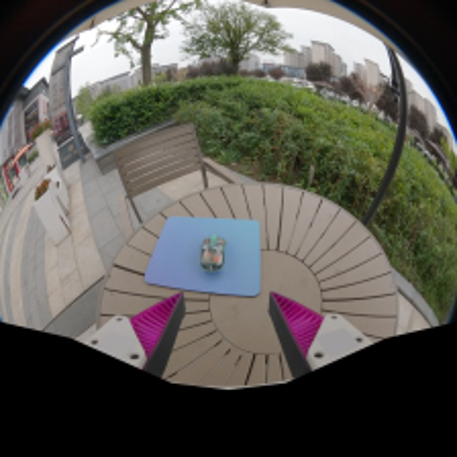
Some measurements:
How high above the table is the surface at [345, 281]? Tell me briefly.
It's 0.0cm up.
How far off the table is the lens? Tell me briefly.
It's 35.7cm up.
